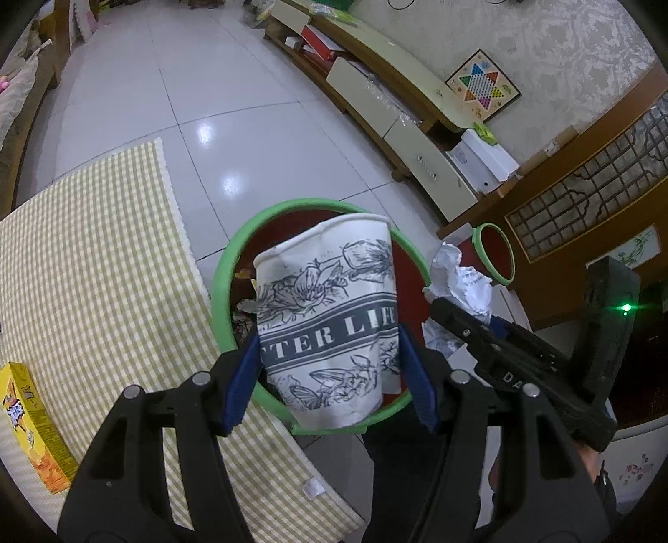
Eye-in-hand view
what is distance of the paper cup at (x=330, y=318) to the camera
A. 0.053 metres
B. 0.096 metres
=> B.
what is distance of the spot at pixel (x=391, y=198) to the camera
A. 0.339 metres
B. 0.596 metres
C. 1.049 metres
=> C.
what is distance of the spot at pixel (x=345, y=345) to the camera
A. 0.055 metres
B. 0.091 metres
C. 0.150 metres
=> B.
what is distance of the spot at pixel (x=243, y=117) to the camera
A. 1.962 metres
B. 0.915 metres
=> B.
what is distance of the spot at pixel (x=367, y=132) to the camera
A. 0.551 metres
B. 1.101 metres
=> B.
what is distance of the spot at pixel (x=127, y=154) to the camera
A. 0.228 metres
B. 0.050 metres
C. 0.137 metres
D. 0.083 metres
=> A.
